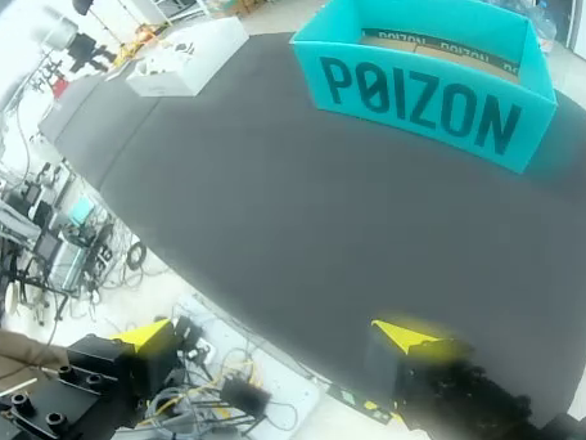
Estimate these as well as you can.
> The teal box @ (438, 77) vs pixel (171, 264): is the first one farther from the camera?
No
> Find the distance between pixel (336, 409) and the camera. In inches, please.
Approximately 34.9in
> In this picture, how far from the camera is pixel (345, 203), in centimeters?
Approximately 40.3cm
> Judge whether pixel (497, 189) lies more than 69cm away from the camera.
No
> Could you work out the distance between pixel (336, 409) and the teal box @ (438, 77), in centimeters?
Approximately 111.8cm
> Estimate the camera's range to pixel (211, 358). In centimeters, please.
Approximately 102.3cm
